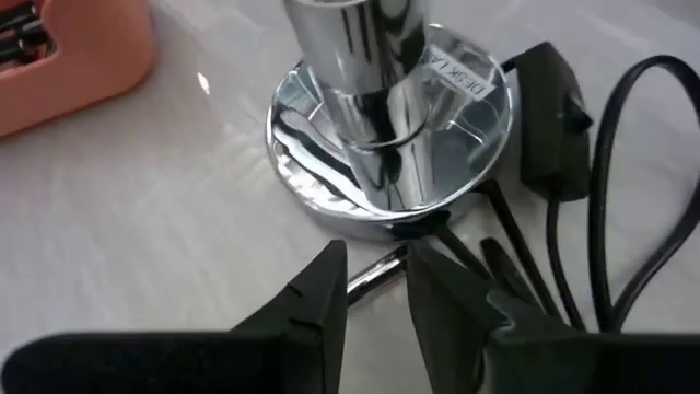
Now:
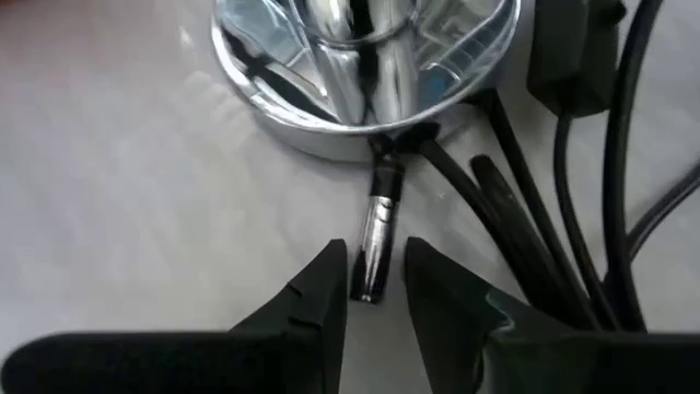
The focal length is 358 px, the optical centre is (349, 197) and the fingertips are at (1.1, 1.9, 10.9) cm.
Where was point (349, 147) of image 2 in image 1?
[372, 229]
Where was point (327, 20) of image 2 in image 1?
[356, 127]
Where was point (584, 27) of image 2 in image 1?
[559, 137]
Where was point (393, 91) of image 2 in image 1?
[412, 182]
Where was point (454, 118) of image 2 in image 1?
[459, 206]
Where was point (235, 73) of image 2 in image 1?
[281, 169]
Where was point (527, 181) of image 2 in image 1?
[526, 255]
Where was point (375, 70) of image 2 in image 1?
[398, 167]
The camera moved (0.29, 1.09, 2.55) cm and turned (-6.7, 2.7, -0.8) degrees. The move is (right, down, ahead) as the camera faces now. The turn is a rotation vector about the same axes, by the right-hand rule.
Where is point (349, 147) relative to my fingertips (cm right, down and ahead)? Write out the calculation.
Same point in image 1: (372, 229)
Lens distortion: small
With the camera's turn undone = (372, 229) rotated by (6.7, -2.7, 0.8) degrees = (355, 187)
Parallax in y = 187 - 147 = 40 px
Pixels from centre = 187 - 197 = -10 px
Depth = (focal length * move down - pixels from centre * move ahead) / parallax = (358 * 1.09 - (-10) * 2.55) / 40 = (390.22 - (-25.5)) / 40 = 415.72 / 40 = 10.4 cm
Right of the camera = (x - centre x) * depth / focal length = (349 - 349) * 10.4 / 358 = 0.0 cm
Down from the camera = (y - centre y) * depth / focal length = (147 - 197) * 10.4 / 358 = -1.5 cm
Offset = (right, down, depth) - fingertips = (0.0, -1.5, 10.4) - (1.1, 1.9, 10.9) = (-1.1, -3.4, -0.5) cm
Between the fingers? no
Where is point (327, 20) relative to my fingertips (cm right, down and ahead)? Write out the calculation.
Same point in image 1: (356, 127)
Lens distortion: small
With the camera's turn undone = (356, 127) rotated by (6.7, -2.7, 0.8) degrees = (340, 82)
Parallax in y = 82 - 20 = 62 px
Pixels from centre = 82 - 197 = -115 px
Depth = (focal length * move down - pixels from centre * move ahead) / parallax = (358 * 1.09 - (-115) * 2.55) / 62 = (390.22 - (-293.25)) / 62 = 683.47 / 62 = 11.0 cm
Right of the camera = (x - centre x) * depth / focal length = (327 - 349) * 11.0 / 358 = -0.7 cm
Down from the camera = (y - centre y) * depth / focal length = (20 - 197) * 11.0 / 358 = -5.4 cm
Offset = (right, down, depth) - fingertips = (-0.7, -5.4, 11.0) - (1.1, 1.9, 10.9) = (-1.8, -7.3, 0.1) cm
Between the fingers? no
